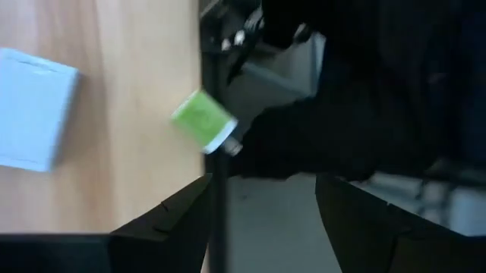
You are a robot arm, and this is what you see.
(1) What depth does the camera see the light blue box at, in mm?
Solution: 129
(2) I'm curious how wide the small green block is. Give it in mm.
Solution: 36
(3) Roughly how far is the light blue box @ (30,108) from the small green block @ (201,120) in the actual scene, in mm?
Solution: 91
